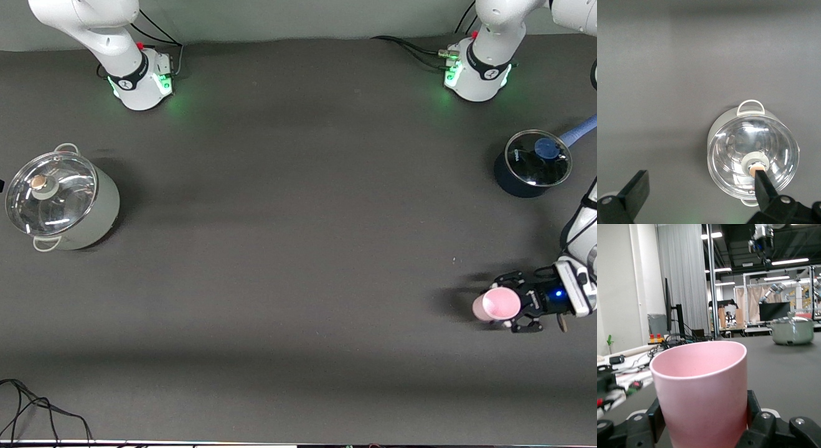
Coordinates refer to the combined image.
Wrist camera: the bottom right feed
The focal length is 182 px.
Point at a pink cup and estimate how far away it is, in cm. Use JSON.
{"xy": [701, 382], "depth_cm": 9.6}
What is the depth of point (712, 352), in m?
0.16
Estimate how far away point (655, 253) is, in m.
2.81
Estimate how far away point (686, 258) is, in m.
2.84
